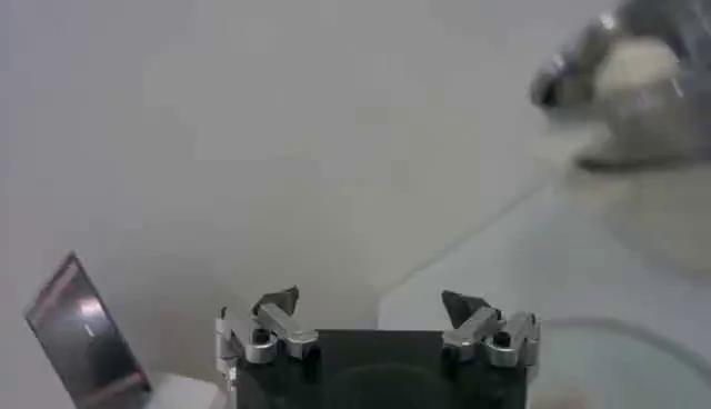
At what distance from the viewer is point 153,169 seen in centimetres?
68.2

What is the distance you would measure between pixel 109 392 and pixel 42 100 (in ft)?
1.700

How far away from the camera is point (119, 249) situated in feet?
2.421

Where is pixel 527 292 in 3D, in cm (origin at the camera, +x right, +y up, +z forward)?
(23.7, -12.0, 49.7)

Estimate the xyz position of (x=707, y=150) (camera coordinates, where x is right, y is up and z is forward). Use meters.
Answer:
(0.257, 0.039, 0.265)

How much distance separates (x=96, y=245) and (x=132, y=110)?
293mm

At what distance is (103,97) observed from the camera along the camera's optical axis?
25.08 inches

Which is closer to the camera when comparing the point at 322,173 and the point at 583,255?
the point at 583,255

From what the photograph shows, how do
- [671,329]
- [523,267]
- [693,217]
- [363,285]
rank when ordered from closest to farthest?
1. [693,217]
2. [671,329]
3. [523,267]
4. [363,285]

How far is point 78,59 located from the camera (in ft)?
2.017

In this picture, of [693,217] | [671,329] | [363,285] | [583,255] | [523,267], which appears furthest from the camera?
[363,285]

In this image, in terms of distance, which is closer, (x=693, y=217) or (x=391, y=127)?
(x=693, y=217)

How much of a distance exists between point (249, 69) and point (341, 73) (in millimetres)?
156

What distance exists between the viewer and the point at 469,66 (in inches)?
23.83

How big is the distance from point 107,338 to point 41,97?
1.424 ft

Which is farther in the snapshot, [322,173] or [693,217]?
[322,173]

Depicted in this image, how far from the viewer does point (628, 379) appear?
335mm

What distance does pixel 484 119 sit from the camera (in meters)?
0.636

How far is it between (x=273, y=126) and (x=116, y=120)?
284mm

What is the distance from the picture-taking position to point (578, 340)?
0.395 meters

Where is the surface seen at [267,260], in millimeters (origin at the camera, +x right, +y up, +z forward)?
(-174, -113, 742)

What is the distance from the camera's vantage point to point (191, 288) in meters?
0.765

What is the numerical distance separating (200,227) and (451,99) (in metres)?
0.528
